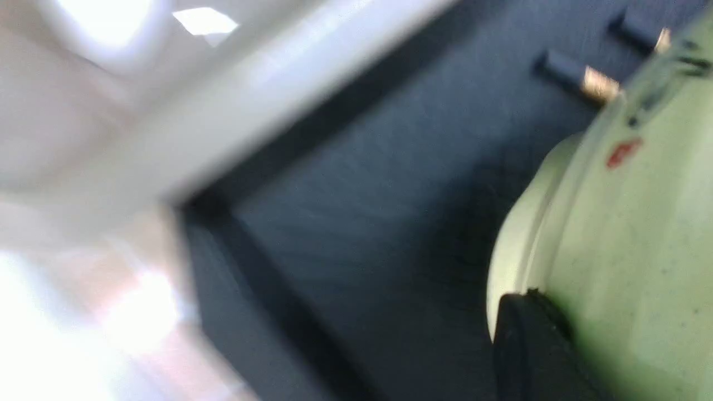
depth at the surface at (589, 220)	10.1 centimeters.
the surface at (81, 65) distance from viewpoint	19.5 centimeters.
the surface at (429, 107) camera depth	21.0 centimeters.
